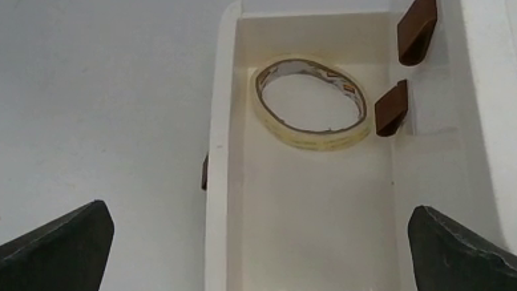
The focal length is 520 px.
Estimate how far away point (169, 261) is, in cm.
40.3
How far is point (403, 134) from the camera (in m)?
0.311
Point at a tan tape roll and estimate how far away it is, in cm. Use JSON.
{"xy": [305, 138], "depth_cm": 43.3}
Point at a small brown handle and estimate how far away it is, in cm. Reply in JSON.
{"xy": [417, 24], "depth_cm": 23.4}
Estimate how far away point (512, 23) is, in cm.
18.8
